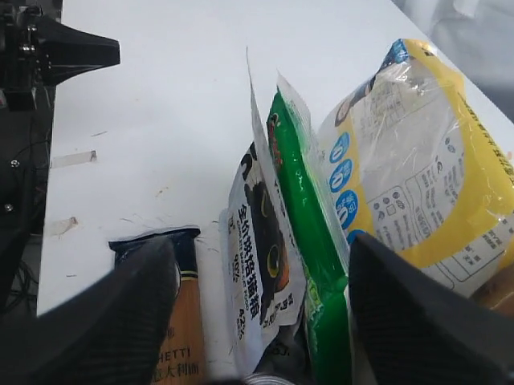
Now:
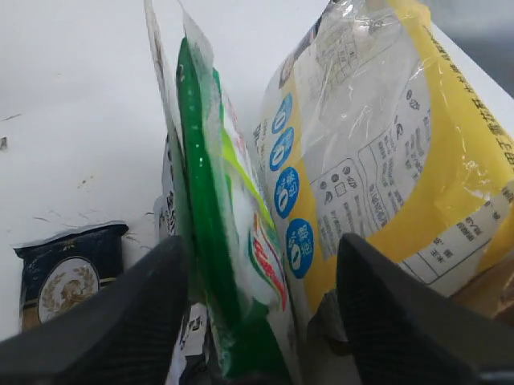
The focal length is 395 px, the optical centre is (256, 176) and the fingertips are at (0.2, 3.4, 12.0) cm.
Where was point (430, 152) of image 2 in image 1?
[463, 185]
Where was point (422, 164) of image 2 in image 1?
[458, 193]
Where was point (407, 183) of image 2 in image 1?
[446, 206]
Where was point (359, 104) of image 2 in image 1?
[406, 145]
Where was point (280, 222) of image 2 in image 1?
[342, 232]
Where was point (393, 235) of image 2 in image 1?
[434, 243]
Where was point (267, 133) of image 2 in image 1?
[326, 162]
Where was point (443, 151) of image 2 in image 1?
[473, 185]
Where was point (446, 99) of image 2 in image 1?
[475, 149]
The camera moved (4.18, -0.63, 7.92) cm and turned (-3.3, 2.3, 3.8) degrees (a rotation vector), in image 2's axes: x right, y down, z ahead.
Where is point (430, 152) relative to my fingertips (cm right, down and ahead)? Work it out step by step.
Same point in image 1: (463, 185)
Lens distortion: small, but there's too little parallax to triangulate reliably
Estimated depth ≈ 16.1 cm
Right of the camera = (x − centre x) × depth / focal length = (430 − 256) × 16.1 / 395 = 7.1 cm
Down from the camera = (y − centre y) × depth / focal length = (152 − 176) × 16.1 / 395 = -1.0 cm
Offset = (right, down, depth) − fingertips = (7.1, -1.0, 16.1) − (0.2, 3.4, 12.0) = (6.9, -4.4, 4.1) cm
Between the fingers? no
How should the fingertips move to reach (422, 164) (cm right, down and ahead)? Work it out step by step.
Same point in image 1: (458, 193)
Lens distortion: small, but there's too little parallax to triangulate reliably
Estimated depth ≈ 16.3 cm
Right of the camera = (x − centre x) × depth / focal length = (422 − 256) × 16.3 / 395 = 6.9 cm
Down from the camera = (y − centre y) × depth / focal length = (164 − 176) × 16.3 / 395 = -0.5 cm
Offset = (right, down, depth) − fingertips = (6.9, -0.5, 16.3) − (0.2, 3.4, 12.0) = (6.7, -3.9, 4.3) cm
Between the fingers? no
